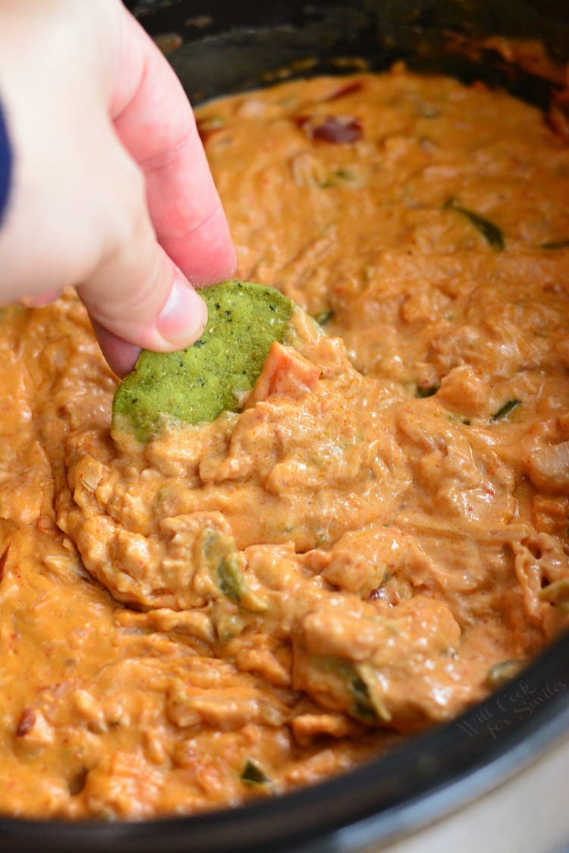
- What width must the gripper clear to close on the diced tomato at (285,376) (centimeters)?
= 1.5
